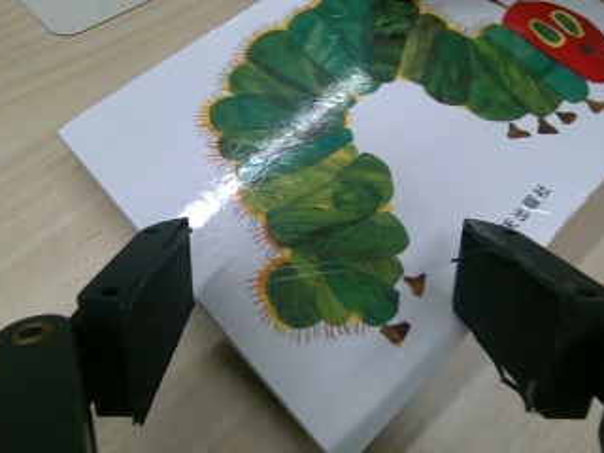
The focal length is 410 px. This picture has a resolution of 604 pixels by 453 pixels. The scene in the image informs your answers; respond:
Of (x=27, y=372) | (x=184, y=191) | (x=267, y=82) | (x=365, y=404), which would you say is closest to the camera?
(x=27, y=372)

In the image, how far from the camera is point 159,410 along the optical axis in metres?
0.109

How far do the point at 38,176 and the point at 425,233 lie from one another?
0.427 ft

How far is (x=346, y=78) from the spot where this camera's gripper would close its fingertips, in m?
0.057

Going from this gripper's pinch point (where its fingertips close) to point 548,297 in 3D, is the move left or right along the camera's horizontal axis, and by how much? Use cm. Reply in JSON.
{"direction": "right", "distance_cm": 3.4}

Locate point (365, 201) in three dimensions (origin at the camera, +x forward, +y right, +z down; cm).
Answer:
(10.6, 1.6, -0.7)

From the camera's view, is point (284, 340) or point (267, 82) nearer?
point (284, 340)

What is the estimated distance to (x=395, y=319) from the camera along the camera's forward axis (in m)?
0.095

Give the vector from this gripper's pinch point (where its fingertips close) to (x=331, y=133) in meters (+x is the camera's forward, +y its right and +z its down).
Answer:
(0.004, 0.002, -0.034)

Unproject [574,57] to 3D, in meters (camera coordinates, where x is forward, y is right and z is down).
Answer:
(0.136, 0.090, -0.056)

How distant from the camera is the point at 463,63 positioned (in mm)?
132

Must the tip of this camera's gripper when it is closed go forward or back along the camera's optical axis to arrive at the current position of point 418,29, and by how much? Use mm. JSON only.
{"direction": "forward", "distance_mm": 26}

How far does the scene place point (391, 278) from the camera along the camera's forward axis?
0.322 feet

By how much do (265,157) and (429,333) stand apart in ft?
0.202

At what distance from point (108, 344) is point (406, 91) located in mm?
107

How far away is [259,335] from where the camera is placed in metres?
0.092

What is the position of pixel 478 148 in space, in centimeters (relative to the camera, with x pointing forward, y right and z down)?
(11.5, 4.9, -2.2)

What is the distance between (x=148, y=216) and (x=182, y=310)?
0.030 meters

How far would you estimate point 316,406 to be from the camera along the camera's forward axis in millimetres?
87

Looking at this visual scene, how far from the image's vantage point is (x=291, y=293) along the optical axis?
0.314 feet

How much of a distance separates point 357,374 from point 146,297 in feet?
0.159

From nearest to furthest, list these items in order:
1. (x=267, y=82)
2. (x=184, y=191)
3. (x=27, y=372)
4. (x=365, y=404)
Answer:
(x=27, y=372), (x=365, y=404), (x=184, y=191), (x=267, y=82)

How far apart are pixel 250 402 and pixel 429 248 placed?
0.208 ft

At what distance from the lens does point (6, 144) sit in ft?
0.479

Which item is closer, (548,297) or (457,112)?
(548,297)

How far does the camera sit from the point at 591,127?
120 mm
